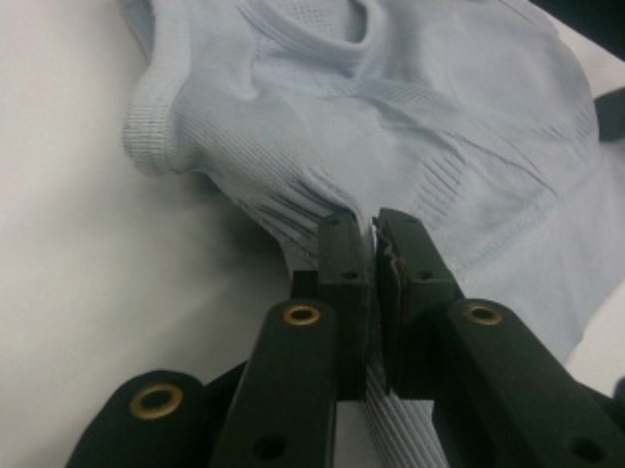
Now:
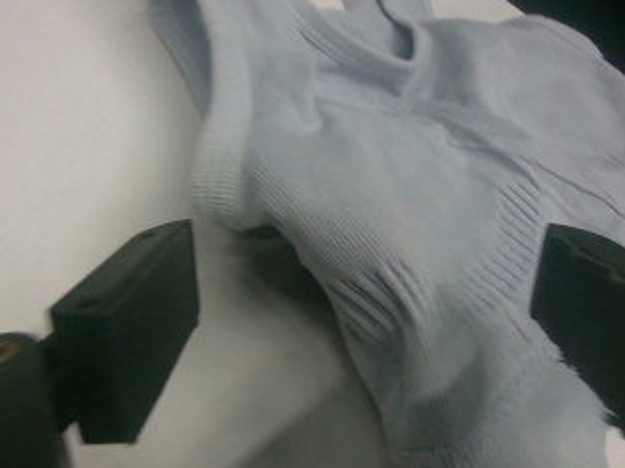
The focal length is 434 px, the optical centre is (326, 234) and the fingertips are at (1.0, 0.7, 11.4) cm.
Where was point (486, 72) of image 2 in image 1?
[433, 46]
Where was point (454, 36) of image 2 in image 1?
[406, 12]
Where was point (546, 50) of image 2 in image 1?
[498, 24]
